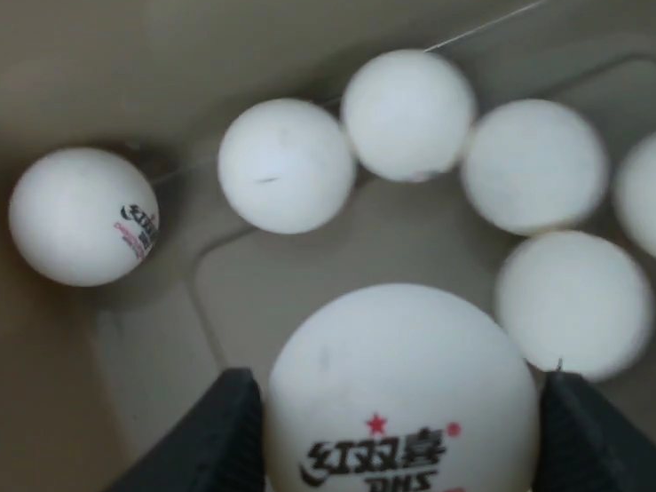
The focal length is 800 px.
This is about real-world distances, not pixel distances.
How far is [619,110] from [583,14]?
4.0 centimetres

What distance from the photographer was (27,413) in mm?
206

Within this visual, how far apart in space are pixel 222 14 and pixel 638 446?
0.180 m

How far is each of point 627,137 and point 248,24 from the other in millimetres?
129

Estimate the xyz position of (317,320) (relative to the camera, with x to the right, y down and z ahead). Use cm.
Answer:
(-0.1, 1.0, 10.7)

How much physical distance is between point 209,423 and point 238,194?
141 millimetres

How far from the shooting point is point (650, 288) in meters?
0.244

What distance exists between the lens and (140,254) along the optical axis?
0.238 m

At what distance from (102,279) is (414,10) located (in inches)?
5.16

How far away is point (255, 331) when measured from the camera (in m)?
0.249

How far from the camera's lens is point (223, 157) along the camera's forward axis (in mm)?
238

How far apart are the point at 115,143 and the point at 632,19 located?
18.2 centimetres

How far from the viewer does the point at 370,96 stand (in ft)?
0.772

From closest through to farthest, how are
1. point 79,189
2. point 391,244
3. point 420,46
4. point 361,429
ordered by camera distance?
point 361,429, point 79,189, point 391,244, point 420,46

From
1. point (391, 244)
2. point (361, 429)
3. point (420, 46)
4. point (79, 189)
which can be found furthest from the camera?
point (420, 46)

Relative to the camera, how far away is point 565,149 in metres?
0.224

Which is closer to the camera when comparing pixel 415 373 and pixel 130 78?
pixel 415 373

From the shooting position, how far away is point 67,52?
0.221 m

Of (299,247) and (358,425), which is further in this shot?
(299,247)

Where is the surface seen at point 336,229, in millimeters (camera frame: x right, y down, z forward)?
(3, -5, 259)

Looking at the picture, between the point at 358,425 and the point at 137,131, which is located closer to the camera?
the point at 358,425

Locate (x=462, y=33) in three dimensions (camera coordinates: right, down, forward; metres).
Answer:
(0.048, -0.075, 0.279)

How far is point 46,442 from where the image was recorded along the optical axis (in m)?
0.207
